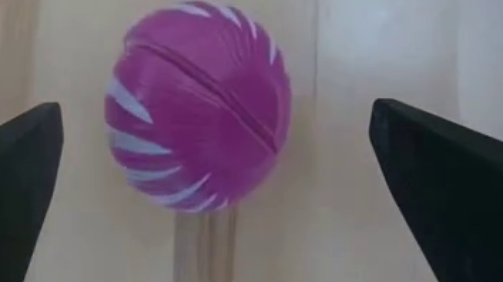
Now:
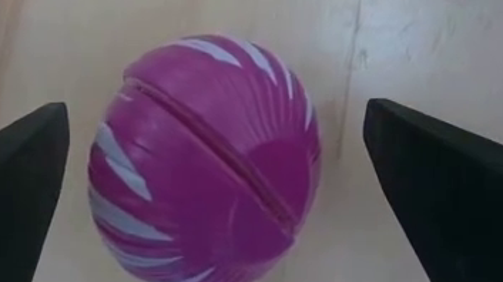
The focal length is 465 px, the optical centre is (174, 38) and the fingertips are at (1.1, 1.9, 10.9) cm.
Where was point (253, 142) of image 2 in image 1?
[228, 73]
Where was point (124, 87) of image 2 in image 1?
[125, 48]
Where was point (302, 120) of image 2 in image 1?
[267, 56]
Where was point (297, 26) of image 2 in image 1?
out of view
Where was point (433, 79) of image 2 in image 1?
[387, 32]
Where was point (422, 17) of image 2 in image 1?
out of view
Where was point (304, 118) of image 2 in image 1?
[268, 55]
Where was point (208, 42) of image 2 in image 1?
[188, 4]
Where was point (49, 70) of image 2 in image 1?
[66, 61]
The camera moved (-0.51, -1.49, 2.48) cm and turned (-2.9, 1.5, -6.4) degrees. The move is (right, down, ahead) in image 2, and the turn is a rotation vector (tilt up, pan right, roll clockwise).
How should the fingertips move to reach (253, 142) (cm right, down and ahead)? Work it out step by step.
Match in image 1: (228, 73)
Lens distortion: small
Corrected for the turn = (228, 73) rotated by (2.9, -1.5, 6.4) degrees = (213, 54)
Parallax in y = 54 - 142 = -88 px
Pixels from centre = 54 - 38 = 16 px
Depth = (focal length * move down - pixels from centre * move ahead) / parallax = (465 * (-1.49) - 16 * 2.48) / (-88) = (-692.85 - 39.68) / (-88) = -732.53 / (-88) = 8.3 cm
Right of the camera = (x - centre x) * depth / focal length = (253 - 174) * 8.3 / 465 = 1.4 cm
Down from the camera = (y - centre y) * depth / focal length = (142 - 38) * 8.3 / 465 = 1.9 cm
From the fingertips = (right, down, depth) - fingertips = (1.4, 1.9, 8.3) - (1.1, 1.9, 10.9) = (0.3, 0.0, -2.6) cm
If I closed now, would that point be between the fingertips? yes
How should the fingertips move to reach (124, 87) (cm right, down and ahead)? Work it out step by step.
Match in image 1: (125, 48)
Lens distortion: small
Corrected for the turn = (125, 48) rotated by (2.9, -1.5, 6.4) degrees = (113, 18)
Parallax in y = 18 - 87 = -69 px
Pixels from centre = 18 - 38 = -20 px
Depth = (focal length * move down - pixels from centre * move ahead) / parallax = (465 * (-1.49) - (-20) * 2.48) / (-69) = (-692.85 - (-49.6)) / (-69) = -643.25 / (-69) = 9.3 cm
Right of the camera = (x - centre x) * depth / focal length = (124 - 174) * 9.3 / 465 = -1.0 cm
Down from the camera = (y - centre y) * depth / focal length = (87 - 38) * 9.3 / 465 = 1.0 cm
From the fingertips = (right, down, depth) - fingertips = (-1.0, 1.0, 9.3) - (1.1, 1.9, 10.9) = (-2.1, -0.9, -1.6) cm
If I closed now, would that point be between the fingertips? maybe
